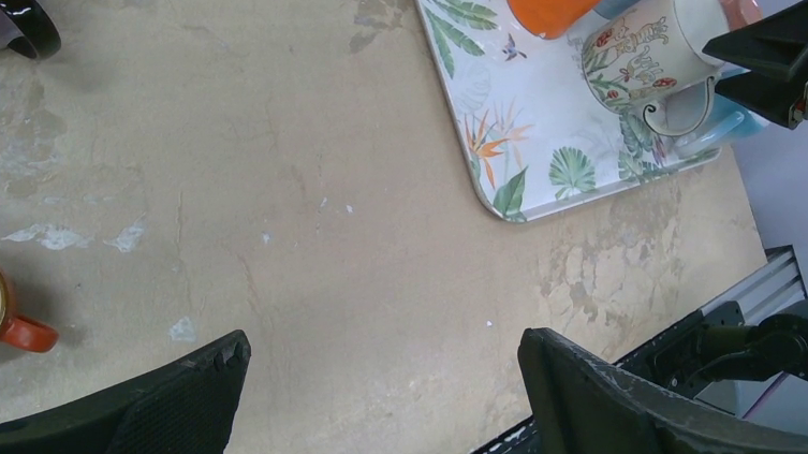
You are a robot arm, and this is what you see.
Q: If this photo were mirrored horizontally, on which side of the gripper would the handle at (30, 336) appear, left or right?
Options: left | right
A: right
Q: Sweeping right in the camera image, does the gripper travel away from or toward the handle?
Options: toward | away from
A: away from
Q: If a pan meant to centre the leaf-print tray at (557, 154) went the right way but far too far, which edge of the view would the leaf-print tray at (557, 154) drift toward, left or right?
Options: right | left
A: left
